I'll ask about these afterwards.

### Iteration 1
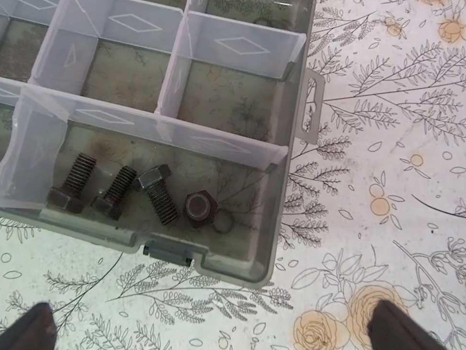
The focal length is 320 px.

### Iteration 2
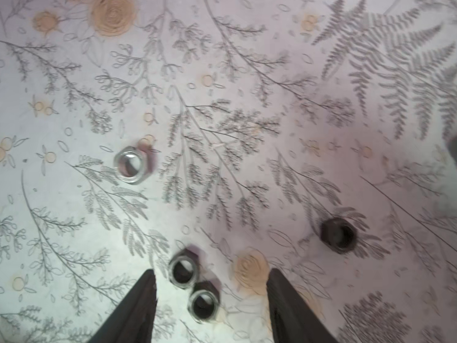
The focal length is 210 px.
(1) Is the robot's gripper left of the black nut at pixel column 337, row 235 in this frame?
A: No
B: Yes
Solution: B
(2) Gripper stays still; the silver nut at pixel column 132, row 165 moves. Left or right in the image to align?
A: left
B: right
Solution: B
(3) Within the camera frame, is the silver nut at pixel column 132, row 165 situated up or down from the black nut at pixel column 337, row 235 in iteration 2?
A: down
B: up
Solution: B
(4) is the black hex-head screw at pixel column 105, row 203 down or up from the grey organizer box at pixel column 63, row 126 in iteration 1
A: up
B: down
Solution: B
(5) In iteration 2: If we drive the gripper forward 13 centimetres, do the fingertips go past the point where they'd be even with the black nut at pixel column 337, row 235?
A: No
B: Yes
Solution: B
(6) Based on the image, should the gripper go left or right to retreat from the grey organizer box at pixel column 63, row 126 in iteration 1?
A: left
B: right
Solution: B
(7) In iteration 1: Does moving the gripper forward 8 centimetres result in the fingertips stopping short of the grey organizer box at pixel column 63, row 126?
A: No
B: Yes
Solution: B
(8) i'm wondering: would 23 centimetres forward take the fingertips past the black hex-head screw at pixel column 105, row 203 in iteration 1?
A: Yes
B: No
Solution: A
